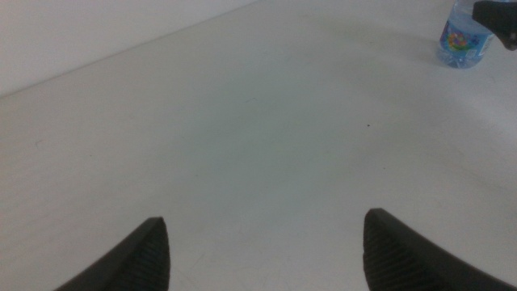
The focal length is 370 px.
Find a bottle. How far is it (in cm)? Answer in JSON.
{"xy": [465, 40], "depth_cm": 49.1}
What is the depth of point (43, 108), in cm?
51.1
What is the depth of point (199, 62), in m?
0.571
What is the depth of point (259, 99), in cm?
50.7
